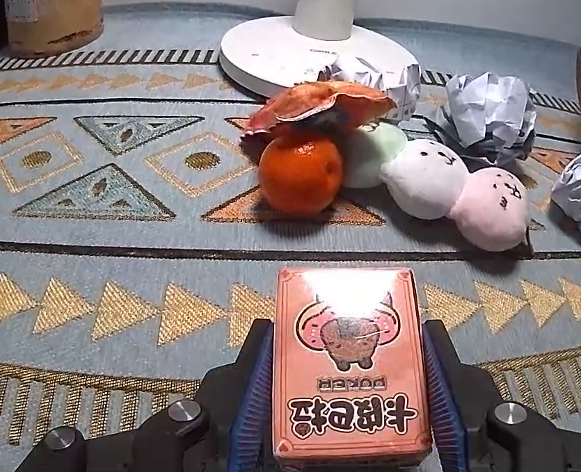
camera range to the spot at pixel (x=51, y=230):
7.1 inches.
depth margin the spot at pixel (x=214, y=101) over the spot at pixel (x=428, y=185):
3.2 inches.
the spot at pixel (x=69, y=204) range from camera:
7.6 inches.
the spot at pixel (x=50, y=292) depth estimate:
6.2 inches.
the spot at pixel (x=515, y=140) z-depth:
8.7 inches.
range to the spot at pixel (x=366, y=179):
8.1 inches.
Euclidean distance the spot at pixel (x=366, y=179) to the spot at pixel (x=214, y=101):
4.9 inches.
